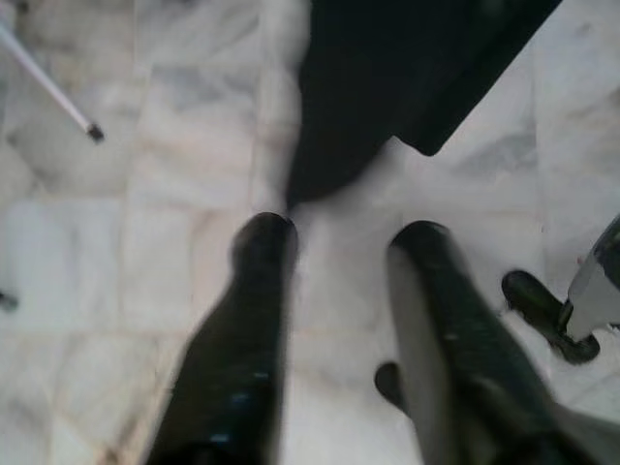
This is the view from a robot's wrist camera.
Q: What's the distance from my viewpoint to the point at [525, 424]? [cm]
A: 8.2
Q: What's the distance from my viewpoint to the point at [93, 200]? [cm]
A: 80.3
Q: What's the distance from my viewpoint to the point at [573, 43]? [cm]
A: 83.3
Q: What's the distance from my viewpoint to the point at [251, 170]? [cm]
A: 79.4
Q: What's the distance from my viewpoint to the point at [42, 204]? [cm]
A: 81.0
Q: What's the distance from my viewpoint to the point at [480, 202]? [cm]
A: 73.3
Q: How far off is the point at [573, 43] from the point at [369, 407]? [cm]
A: 85.8
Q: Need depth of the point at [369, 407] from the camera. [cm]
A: 64.8
